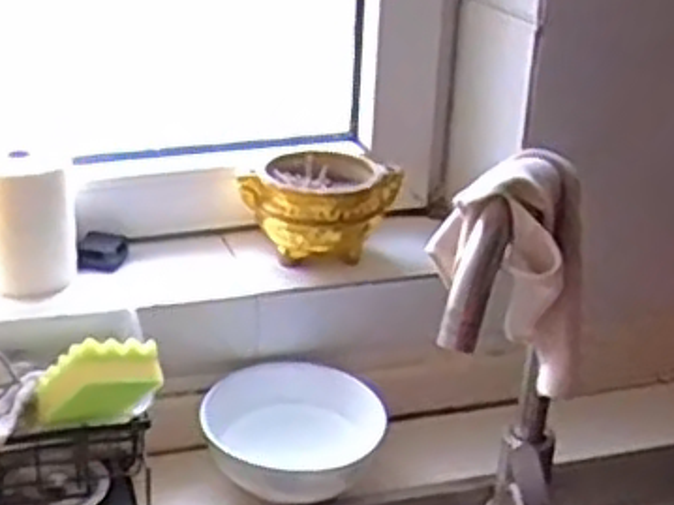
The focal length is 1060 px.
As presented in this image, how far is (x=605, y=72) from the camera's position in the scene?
114.2cm

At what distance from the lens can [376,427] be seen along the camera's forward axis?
877mm

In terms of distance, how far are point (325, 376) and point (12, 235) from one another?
0.29m

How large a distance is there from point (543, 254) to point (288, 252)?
1.092 ft

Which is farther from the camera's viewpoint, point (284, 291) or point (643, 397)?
point (643, 397)

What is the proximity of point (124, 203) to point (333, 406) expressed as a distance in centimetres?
25.8

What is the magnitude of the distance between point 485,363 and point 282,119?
0.49m

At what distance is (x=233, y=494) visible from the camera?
859mm

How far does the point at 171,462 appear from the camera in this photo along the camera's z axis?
0.87 m

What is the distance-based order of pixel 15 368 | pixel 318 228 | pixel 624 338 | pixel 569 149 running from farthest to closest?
1. pixel 569 149
2. pixel 624 338
3. pixel 318 228
4. pixel 15 368

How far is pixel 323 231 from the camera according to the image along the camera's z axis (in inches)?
35.43

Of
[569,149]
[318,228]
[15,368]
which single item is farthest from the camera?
[569,149]

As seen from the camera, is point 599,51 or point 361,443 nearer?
point 361,443

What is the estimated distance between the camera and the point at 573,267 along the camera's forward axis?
68.5 cm

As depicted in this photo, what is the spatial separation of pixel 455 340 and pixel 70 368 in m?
0.27

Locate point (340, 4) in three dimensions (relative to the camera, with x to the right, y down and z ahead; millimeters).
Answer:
(4, -267, 1138)

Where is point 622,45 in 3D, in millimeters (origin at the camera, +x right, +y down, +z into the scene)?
(288, -210, 1096)

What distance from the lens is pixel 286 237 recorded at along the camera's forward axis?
35.77 inches

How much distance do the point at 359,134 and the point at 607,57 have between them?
0.957 ft

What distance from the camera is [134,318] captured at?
2.762 ft

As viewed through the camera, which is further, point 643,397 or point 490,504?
point 643,397

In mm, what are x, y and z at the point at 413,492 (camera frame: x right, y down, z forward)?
(63, 199, 895)

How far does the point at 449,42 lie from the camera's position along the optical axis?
1.01m
